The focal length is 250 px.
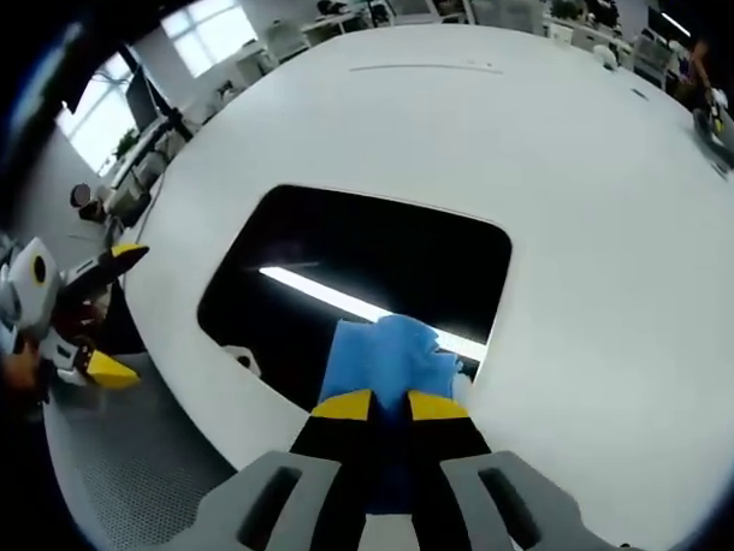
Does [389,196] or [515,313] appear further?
[389,196]

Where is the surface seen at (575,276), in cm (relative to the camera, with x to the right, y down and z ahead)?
(14.3, 0.0, 13.1)

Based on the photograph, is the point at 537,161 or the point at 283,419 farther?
the point at 537,161

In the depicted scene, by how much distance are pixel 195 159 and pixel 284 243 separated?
0.431 m

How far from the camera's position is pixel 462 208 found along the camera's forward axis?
0.178 metres

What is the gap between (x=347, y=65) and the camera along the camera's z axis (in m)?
0.420

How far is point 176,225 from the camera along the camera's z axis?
0.302 meters

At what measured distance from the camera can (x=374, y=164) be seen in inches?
8.85

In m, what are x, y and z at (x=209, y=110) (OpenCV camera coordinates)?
(-2.991, -3.095, 3.323)

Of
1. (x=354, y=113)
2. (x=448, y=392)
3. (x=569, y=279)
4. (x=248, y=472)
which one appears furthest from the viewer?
(x=354, y=113)

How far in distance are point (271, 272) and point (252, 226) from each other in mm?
65

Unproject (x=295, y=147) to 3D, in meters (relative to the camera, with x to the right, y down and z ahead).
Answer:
(-0.091, -0.161, 0.282)

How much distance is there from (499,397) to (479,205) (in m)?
0.137

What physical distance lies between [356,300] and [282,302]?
0.057 metres

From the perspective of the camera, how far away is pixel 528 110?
215 millimetres

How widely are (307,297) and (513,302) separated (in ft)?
0.447

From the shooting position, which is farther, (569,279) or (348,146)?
(348,146)

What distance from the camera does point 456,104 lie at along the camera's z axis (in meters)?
0.245

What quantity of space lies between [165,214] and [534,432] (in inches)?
21.90

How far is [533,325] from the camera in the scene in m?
0.129

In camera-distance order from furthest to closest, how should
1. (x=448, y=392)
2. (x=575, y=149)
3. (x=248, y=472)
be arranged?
(x=575, y=149), (x=448, y=392), (x=248, y=472)

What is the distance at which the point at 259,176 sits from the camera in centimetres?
27.6

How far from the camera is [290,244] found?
198mm
